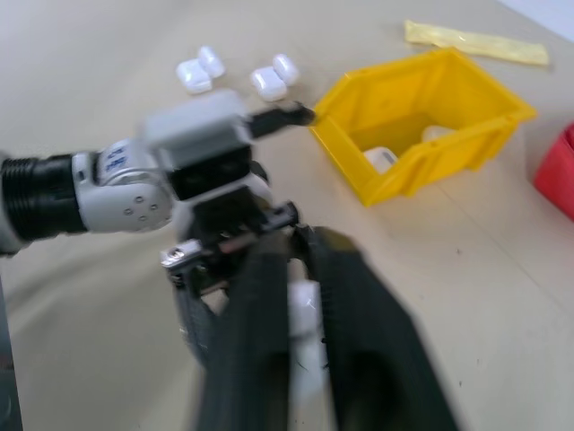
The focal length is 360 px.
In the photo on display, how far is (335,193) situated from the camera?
35.4 centimetres

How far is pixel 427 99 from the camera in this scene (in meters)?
0.416

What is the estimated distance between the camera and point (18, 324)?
26.6 centimetres

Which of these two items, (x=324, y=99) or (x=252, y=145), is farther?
(x=324, y=99)

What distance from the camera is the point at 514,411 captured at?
25.3 cm

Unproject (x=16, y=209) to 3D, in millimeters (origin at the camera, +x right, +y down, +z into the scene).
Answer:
(-166, -3, 217)

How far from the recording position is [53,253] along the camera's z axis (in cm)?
30.0

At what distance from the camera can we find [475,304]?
0.977 ft

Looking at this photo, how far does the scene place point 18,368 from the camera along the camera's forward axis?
0.817ft

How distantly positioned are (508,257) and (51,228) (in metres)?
0.378

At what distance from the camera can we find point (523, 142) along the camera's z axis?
41.7cm

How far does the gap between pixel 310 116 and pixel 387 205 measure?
0.518 ft

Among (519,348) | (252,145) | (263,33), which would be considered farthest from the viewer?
(263,33)

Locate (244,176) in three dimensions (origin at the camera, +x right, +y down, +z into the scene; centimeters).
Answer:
(-2.3, -2.2, 20.6)

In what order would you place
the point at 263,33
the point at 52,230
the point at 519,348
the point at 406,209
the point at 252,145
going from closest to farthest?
the point at 252,145 → the point at 52,230 → the point at 519,348 → the point at 406,209 → the point at 263,33

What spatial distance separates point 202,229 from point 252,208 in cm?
3.1

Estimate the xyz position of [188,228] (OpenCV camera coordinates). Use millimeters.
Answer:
(-55, 8, 207)

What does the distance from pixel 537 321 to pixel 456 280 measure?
2.79 inches

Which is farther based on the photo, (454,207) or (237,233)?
(454,207)

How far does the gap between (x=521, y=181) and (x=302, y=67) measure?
29.8 centimetres

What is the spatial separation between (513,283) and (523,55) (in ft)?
1.258

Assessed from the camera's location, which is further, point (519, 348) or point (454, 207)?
point (454, 207)

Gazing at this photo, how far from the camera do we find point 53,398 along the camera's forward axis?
0.788ft
